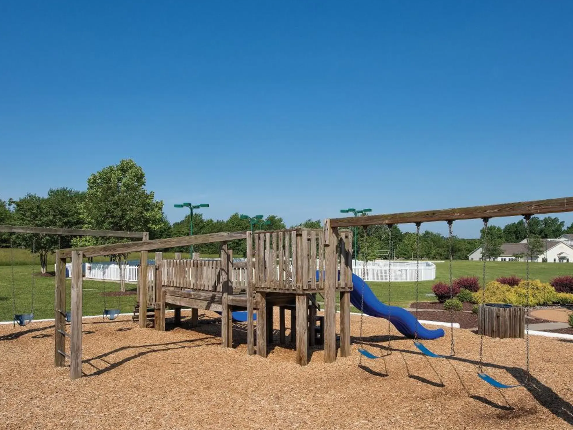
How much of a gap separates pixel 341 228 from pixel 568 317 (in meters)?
7.38

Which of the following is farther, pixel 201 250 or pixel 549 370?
pixel 201 250

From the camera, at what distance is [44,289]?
24.3 meters

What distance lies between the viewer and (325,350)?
380 inches

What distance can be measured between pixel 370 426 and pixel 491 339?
7107 mm

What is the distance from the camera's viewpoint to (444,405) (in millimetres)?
6929

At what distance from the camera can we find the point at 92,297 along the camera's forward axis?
21719mm

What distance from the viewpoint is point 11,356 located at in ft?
34.0

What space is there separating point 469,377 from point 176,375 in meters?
4.91

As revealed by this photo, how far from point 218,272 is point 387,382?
5028 millimetres

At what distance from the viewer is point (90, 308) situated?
18242mm

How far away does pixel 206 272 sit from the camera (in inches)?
476

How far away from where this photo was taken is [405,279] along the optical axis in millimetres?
30899

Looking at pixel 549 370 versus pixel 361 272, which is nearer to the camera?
pixel 549 370

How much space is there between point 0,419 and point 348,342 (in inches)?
240

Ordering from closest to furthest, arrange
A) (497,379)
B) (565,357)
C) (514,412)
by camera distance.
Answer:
(514,412)
(497,379)
(565,357)

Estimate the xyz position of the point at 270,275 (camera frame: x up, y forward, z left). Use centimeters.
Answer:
(-117, 993, 31)

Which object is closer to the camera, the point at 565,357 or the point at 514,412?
the point at 514,412

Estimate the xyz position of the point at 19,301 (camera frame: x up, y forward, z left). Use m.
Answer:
(-3.26, 19.67, 10.03)

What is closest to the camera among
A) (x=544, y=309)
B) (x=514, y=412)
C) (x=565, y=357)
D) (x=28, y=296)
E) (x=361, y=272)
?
(x=514, y=412)

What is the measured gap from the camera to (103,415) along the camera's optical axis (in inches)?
263

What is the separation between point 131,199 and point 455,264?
3706 centimetres

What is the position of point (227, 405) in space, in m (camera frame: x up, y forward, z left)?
(-2.63, 7.08, 0.81)
